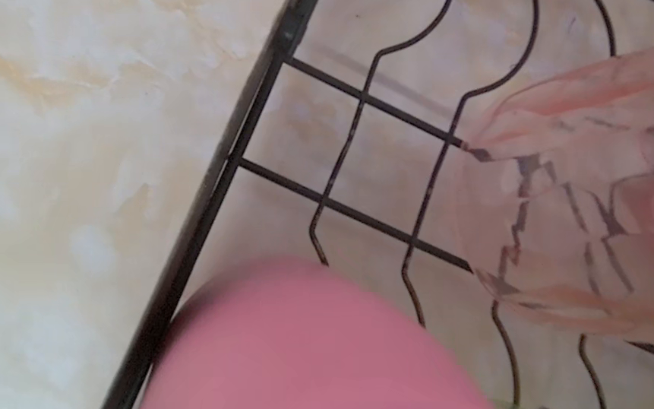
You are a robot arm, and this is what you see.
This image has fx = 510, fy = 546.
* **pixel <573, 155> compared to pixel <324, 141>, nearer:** Pixel <573, 155>
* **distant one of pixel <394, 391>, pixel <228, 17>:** Pixel <228, 17>
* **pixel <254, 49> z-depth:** 7.7 inches
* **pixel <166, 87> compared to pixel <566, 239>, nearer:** Pixel <566, 239>
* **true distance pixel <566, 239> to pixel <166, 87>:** 5.6 inches
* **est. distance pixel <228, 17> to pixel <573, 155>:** 5.2 inches
